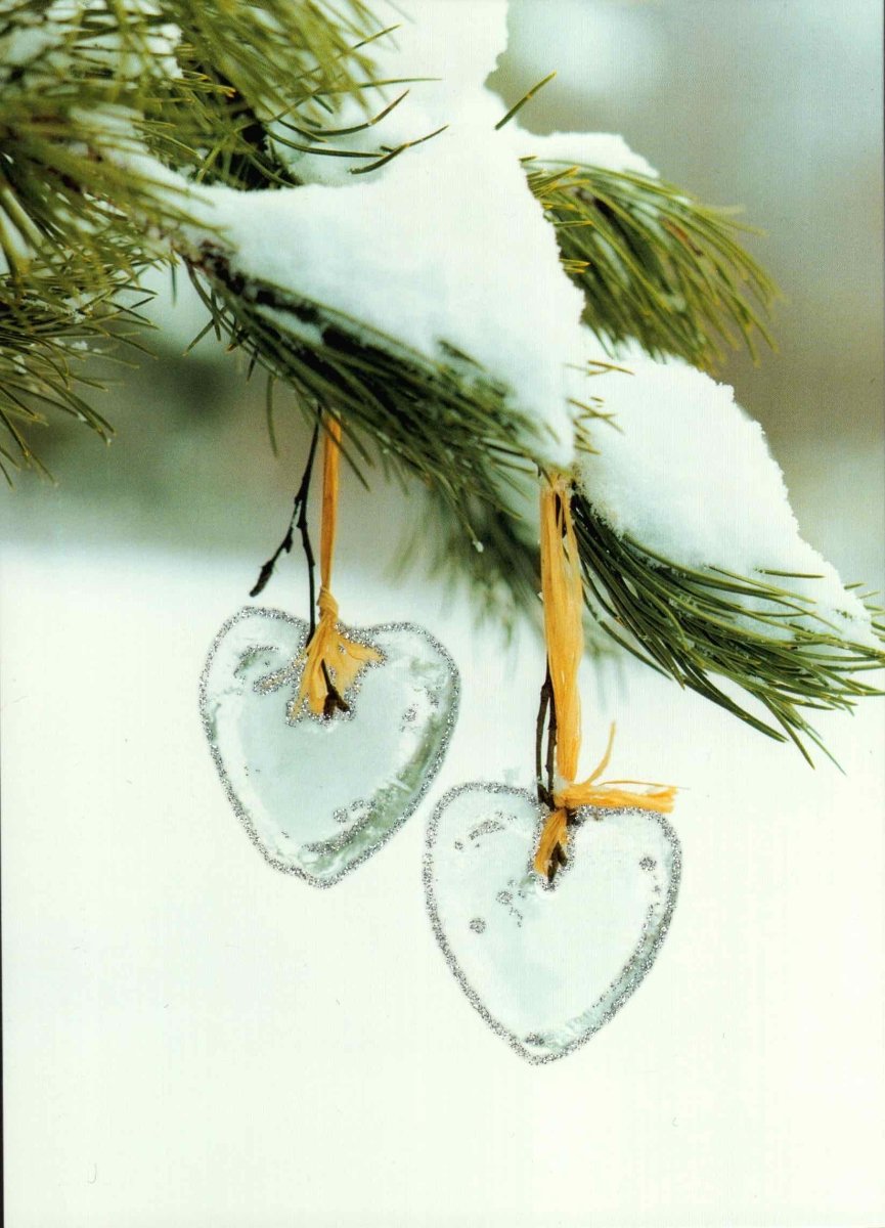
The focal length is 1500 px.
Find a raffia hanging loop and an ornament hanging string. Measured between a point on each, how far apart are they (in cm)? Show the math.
Raffia hanging loop: at (327, 633), depth ~ 46.0 cm
Ornament hanging string: at (567, 684), depth ~ 40.8 cm
Gap in the image plane ~ 7.0 cm
Depth gap = 46.0 - 40.8 = 5.2 cm
Distance = sqrt(gap in the image plane**2 + depth gap**2) = sqrt(7.0**2 + 5.2**2) = 8.7 cm
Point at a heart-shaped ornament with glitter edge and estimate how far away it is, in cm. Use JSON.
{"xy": [551, 852], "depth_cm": 45.0}
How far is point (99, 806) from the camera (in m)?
0.57
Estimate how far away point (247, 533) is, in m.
0.63
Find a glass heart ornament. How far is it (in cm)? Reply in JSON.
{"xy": [325, 755], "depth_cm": 47.4}
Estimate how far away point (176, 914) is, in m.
0.57
